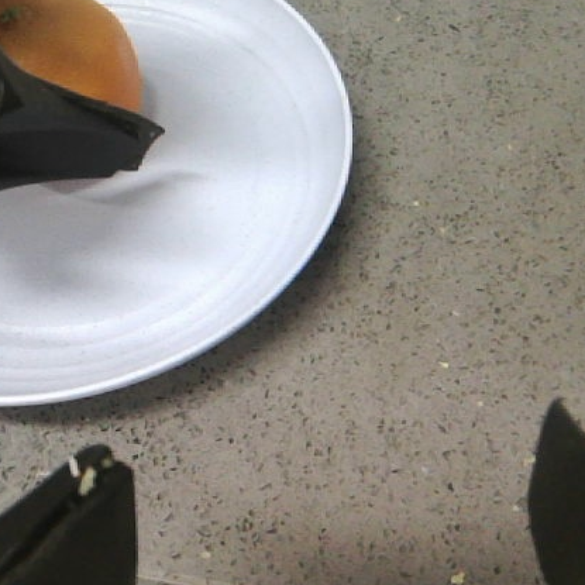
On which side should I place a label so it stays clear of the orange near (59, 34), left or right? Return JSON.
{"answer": "right"}
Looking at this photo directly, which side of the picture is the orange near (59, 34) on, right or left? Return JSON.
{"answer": "left"}
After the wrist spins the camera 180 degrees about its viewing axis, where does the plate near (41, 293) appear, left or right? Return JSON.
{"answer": "right"}
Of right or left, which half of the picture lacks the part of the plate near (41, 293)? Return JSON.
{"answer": "right"}
